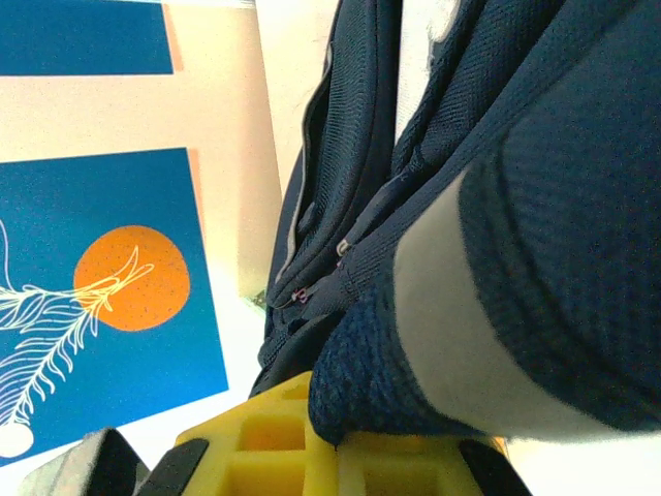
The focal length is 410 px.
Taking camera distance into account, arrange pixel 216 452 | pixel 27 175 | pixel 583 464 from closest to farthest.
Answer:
pixel 216 452, pixel 583 464, pixel 27 175

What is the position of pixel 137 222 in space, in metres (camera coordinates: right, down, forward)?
(-0.282, -0.038, 0.598)

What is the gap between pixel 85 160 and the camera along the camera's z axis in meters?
0.560

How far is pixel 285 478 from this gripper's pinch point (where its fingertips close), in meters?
0.035

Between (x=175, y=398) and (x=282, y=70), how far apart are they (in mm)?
529

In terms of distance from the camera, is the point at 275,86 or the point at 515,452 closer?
the point at 515,452

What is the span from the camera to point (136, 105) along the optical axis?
58.1 cm

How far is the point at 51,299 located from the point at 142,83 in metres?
0.330

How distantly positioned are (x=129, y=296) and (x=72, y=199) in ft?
0.513

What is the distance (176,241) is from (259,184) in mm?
161

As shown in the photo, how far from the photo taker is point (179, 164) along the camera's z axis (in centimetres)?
61.4

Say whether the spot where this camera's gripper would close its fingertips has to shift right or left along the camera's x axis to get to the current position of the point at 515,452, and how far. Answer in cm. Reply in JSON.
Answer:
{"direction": "right", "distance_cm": 14.1}

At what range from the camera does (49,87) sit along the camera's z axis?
0.534 m

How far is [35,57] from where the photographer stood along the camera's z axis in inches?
20.67

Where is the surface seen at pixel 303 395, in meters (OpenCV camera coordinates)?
(-0.005, 0.029, 0.080)

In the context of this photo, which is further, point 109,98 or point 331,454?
point 109,98

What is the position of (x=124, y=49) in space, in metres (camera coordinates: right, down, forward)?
(-0.288, -0.280, 0.567)

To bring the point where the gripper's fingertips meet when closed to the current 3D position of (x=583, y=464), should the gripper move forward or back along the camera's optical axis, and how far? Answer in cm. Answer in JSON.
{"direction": "forward", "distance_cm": 16.2}

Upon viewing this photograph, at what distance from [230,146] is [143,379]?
38.8cm

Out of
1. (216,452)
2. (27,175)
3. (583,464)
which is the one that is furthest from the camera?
(27,175)

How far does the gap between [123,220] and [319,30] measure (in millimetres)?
378

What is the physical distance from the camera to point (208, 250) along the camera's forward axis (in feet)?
2.122

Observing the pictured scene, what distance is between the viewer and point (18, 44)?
0.516 m

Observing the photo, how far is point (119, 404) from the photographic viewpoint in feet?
1.995

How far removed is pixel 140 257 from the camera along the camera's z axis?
1.982 feet

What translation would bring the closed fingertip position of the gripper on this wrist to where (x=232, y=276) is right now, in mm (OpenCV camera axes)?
(-159, 13, 575)

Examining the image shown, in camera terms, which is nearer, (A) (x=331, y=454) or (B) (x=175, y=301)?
(A) (x=331, y=454)
